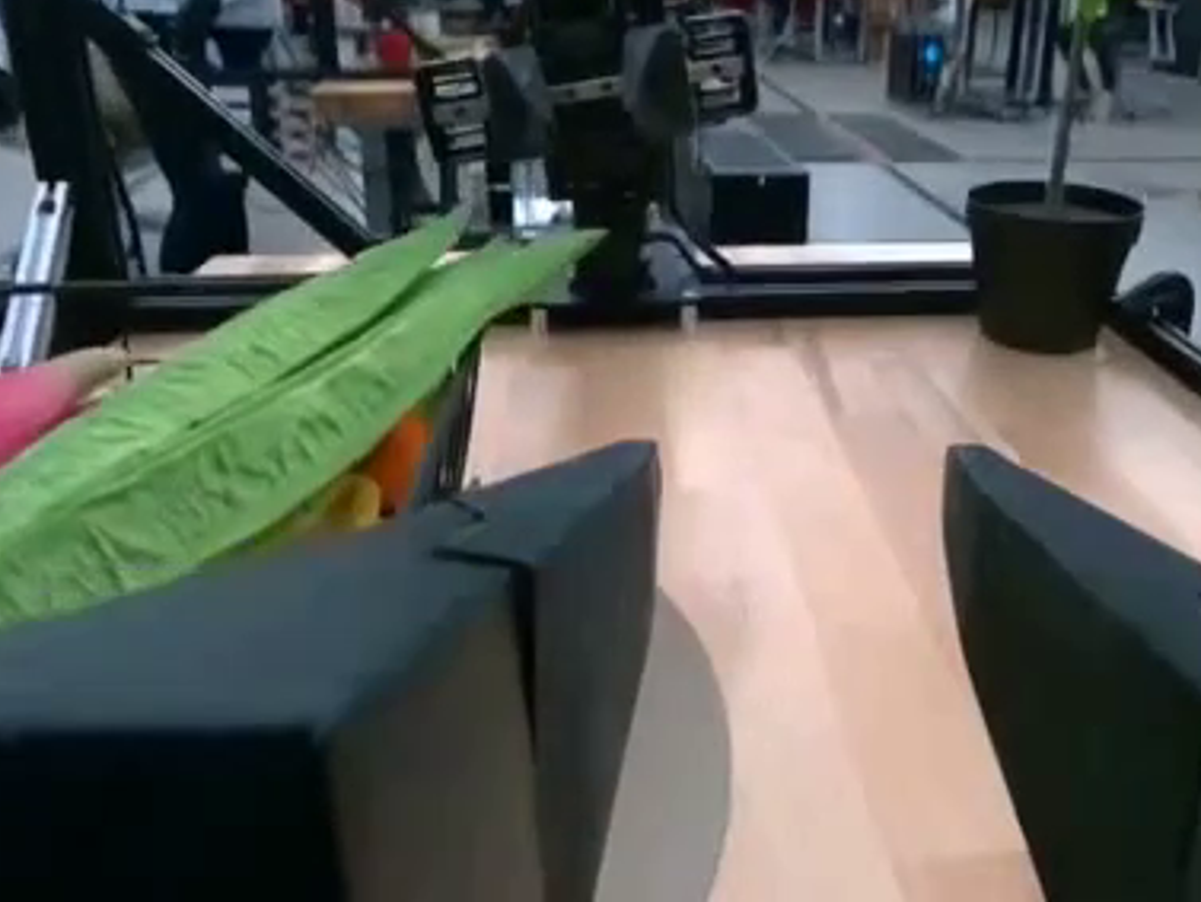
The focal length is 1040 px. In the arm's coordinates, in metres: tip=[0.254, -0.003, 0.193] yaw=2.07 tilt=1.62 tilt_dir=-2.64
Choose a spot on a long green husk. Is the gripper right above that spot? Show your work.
Long green husk: pixel (116, 537)
Spot straight below the gripper: below the image
Error right in the image ≈ -0.168 m
Error up in the image ≈ 0.144 m
Image right, in the arm's axes = (cos(yaw), sin(yaw)) = (cos(2.07), sin(2.07)) = (-0.479, 0.878)
Image up, in the arm's axes = (-sin(yaw), cos(yaw)) = (-0.878, -0.479)
Move = error right * image right + error up * image up = -0.168 * (-0.479, 0.878) + 0.144 * (-0.878, -0.479) = (-0.046, -0.216) m
Goal = tip + move = (0.254, -0.003) + (-0.046, -0.216) = (0.208, -0.219) m
Distance to move = sqrt((-0.046)^2 + (-0.216)^2) = 0.221 m
Lined up (within 0.02 m)? 0.221 >= 0.02, so no
